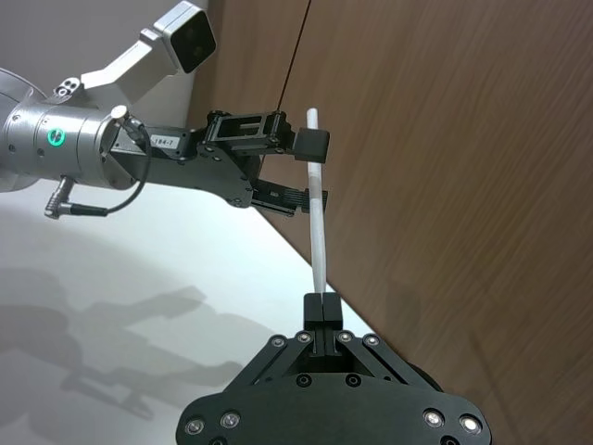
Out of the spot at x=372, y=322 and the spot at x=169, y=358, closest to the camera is the spot at x=169, y=358.
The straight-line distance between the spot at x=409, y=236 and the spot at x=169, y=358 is 316 mm.
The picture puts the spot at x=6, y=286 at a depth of 396 mm.
